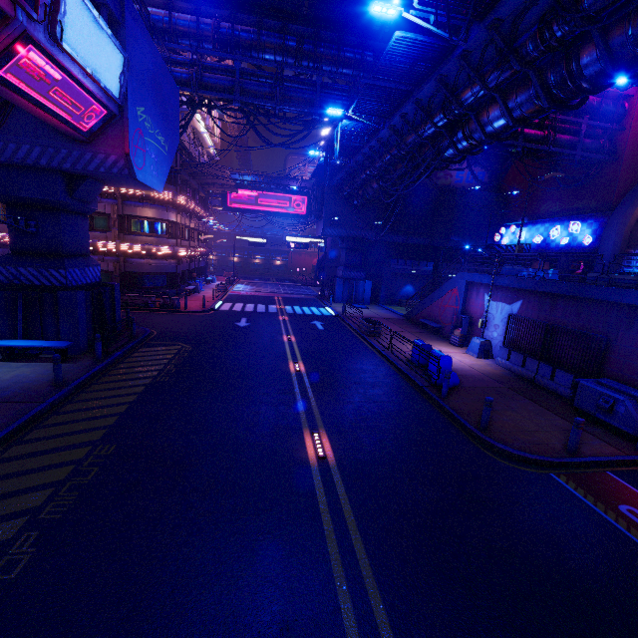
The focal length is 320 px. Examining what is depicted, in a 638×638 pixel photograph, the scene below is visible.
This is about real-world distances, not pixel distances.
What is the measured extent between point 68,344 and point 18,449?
5.93 m

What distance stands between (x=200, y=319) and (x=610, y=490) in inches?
871

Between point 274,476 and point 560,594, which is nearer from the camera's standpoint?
point 560,594

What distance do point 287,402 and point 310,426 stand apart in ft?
5.62

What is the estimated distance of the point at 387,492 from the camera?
23.7 ft

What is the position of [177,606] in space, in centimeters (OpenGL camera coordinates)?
(-204, -416, -461)

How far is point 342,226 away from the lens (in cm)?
3356

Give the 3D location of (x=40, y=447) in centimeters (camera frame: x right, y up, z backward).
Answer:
(-682, -314, -781)

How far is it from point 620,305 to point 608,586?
10384 mm

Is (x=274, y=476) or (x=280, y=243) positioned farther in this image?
(x=280, y=243)

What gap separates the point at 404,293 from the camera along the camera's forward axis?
3656cm

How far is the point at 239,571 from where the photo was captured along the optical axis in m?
5.18

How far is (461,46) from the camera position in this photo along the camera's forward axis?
35.4 ft

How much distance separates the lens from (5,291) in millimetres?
12758

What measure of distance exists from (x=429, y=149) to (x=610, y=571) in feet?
56.8

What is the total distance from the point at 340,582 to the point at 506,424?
7.99 metres

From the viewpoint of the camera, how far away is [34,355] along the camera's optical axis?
12.9 metres

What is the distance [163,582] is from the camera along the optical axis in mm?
4918

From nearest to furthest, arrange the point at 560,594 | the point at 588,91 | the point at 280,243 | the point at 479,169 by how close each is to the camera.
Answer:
1. the point at 560,594
2. the point at 588,91
3. the point at 479,169
4. the point at 280,243

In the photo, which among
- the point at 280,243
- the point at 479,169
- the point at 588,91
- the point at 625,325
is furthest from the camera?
the point at 280,243

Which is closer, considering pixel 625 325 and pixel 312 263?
pixel 625 325

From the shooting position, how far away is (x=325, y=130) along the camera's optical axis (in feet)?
243

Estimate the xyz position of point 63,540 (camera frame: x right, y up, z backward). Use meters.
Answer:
(-4.38, -3.80, -5.46)
